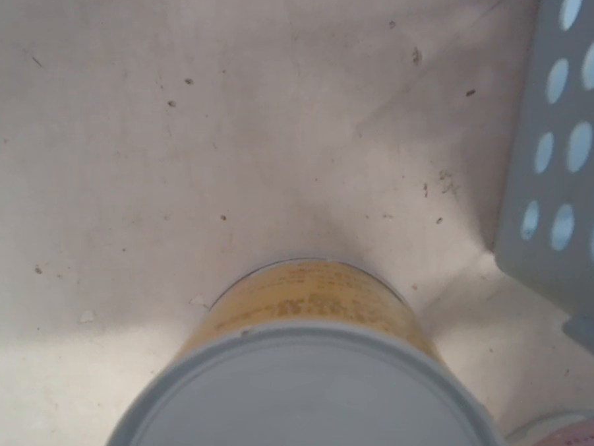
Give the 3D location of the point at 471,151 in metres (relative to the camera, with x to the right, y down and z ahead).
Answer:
(0.049, -0.018, 0.126)

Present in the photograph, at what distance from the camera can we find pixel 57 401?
0.452 feet

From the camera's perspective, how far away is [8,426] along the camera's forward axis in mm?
139

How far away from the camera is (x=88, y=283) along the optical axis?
5.28 inches

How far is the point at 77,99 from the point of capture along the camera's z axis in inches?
5.10

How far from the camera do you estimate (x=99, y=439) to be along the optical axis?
138mm

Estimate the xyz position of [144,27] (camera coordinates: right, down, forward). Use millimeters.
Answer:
(-41, -49, 127)

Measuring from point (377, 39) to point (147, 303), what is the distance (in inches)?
3.80

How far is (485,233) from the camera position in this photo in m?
0.127

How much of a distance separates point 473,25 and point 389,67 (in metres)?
0.024

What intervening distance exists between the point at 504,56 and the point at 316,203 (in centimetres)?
6.3

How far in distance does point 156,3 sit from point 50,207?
2.43 inches

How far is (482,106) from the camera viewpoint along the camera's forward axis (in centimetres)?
12.4

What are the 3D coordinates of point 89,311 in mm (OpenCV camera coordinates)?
(-62, 25, 135)

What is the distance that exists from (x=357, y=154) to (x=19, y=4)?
0.327 ft

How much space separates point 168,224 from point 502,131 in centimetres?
9.8

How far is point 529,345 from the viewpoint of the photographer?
13.0cm

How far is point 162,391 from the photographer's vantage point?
7.2 cm
